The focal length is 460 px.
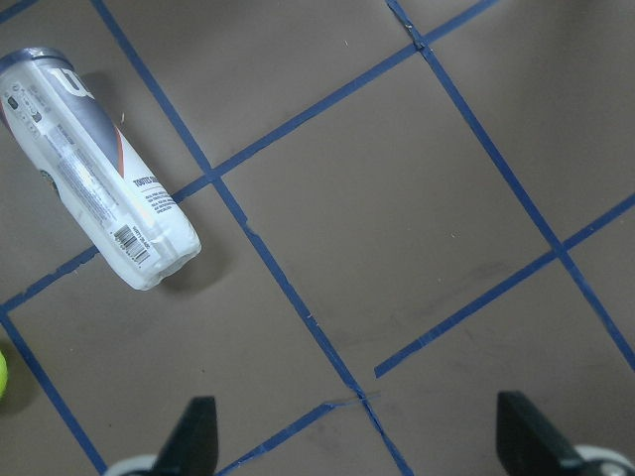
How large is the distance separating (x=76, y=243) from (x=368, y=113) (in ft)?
1.01

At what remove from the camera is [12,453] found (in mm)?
436

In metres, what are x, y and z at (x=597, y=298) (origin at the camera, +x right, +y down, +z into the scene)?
(0.271, 0.060, 0.449)

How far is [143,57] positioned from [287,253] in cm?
23.7

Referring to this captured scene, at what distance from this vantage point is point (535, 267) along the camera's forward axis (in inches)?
17.65

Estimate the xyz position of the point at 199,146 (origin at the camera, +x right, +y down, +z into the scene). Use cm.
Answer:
(-11.6, -8.9, 44.6)

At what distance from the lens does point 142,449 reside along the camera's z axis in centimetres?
43.8

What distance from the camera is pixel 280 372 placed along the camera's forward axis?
17.41 inches

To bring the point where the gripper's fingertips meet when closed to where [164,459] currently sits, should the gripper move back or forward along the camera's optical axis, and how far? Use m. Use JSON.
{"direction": "back", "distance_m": 0.049}

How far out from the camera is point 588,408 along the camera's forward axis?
44.6 cm

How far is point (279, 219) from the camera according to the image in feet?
1.46

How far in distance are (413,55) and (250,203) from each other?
215 mm

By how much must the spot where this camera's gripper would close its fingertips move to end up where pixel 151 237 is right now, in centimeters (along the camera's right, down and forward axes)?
(-15.0, -5.8, 21.9)

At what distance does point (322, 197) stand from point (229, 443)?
0.826ft

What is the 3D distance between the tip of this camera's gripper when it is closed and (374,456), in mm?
323

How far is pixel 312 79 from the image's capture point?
0.45m

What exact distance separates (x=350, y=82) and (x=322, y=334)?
0.25 m

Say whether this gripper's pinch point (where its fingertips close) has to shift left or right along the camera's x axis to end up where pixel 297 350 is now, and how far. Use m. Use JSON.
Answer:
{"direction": "left", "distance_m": 0.033}

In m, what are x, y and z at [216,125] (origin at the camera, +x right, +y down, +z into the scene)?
(-0.099, -0.109, 0.447)

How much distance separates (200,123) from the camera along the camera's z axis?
44.7 centimetres

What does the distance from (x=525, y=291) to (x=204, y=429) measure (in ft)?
1.29

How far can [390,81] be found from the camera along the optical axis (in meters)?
0.45
